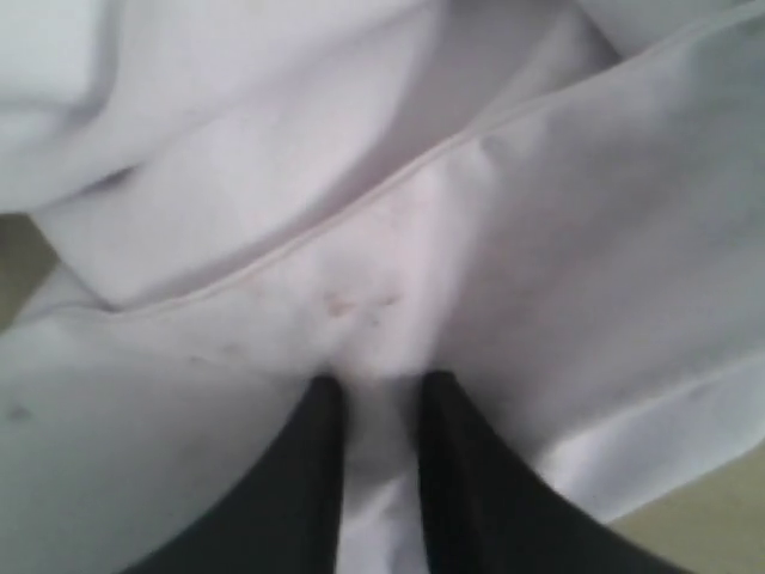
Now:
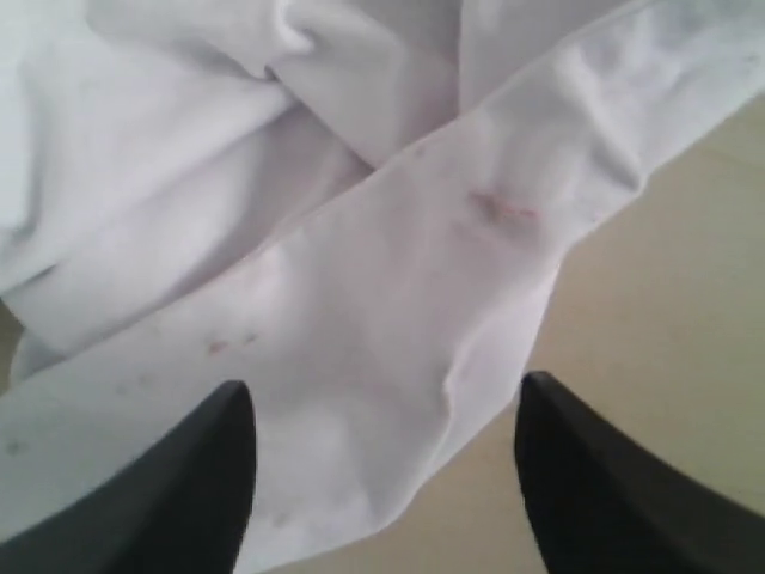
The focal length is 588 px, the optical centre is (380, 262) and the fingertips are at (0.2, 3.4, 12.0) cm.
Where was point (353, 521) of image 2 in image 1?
out of view
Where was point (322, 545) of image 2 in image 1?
out of view
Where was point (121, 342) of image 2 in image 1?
[206, 295]
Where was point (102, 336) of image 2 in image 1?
[179, 285]
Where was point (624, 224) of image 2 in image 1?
out of view
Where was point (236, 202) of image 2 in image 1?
[387, 104]
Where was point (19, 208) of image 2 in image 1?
[84, 71]
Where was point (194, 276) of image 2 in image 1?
[314, 207]
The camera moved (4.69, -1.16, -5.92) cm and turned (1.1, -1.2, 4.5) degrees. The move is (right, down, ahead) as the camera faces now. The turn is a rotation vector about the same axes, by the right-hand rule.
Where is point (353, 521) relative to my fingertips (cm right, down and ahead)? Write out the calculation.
In image 1: out of view, so can't triangulate
Depth ≈ 17.5 cm
Right of the camera = (x − centre x) × depth ÷ focal length = (353 − 380) × 17.5 ÷ 588 = -0.8 cm
Down from the camera = (y − centre y) × depth ÷ focal length = (521 − 262) × 17.5 ÷ 588 = 7.7 cm
From the fingertips = (right, down, depth) − fingertips = (-0.8, 7.7, 17.5) − (0.2, 3.4, 12.0) = (-1.0, 4.3, 5.5) cm
Would closing now pinch that exact spot? no
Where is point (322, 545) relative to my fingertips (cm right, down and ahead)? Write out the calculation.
In image 1: out of view, so can't triangulate
Depth ≈ 17.9 cm
Right of the camera = (x − centre x) × depth ÷ focal length = (322 − 380) × 17.9 ÷ 588 = -1.8 cm
Down from the camera = (y − centre y) × depth ÷ focal length = (545 − 262) × 17.9 ÷ 588 = 8.6 cm
From the fingertips = (right, down, depth) − fingertips = (-1.8, 8.6, 17.9) − (0.2, 3.4, 12.0) = (-2.0, 5.2, 5.9) cm
Would closing now pinch that exact spot? no
